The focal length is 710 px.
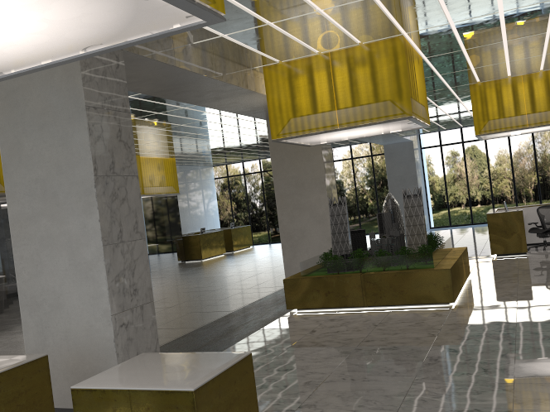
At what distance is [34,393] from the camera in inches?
312

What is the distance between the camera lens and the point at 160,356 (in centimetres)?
761

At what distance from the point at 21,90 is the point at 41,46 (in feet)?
16.1

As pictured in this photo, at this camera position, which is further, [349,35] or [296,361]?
[349,35]

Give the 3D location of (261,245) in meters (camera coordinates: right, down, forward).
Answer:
(-1.02, 2.70, 49.67)

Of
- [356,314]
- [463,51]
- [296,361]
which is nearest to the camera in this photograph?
[296,361]

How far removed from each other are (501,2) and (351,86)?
3.23m

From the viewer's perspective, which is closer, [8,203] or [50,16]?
[50,16]

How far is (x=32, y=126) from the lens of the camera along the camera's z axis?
10.0 metres

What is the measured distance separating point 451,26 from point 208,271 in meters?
18.2

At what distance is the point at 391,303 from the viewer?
16.9 m

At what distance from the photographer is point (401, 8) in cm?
1391

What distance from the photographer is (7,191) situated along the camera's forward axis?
10187mm

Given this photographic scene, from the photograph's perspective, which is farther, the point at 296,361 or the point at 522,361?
the point at 296,361

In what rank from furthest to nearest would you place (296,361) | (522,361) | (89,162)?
1. (296,361)
2. (522,361)
3. (89,162)

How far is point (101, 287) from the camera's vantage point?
9.77 meters

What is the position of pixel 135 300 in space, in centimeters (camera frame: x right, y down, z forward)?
(-207, 143, 1046)

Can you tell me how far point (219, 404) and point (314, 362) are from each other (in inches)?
221

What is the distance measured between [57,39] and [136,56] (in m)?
6.37

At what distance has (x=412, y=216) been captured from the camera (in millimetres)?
19230

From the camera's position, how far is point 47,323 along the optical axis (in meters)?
10.1

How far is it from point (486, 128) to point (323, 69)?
11.3 meters

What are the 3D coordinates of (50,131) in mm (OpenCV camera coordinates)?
(-3217, -1111, 9916)
